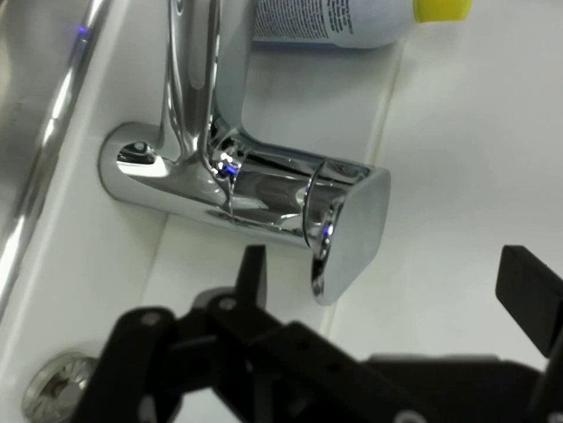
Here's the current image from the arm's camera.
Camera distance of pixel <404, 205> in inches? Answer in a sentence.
It's roughly 11.3 inches from the lens.
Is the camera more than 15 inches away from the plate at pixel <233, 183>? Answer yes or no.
I can't tell, because I don't see any plate.
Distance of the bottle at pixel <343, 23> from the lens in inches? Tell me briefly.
10.3 inches from the camera.
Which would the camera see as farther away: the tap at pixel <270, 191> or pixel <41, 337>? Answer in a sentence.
Pixel <41, 337> is the farther one.
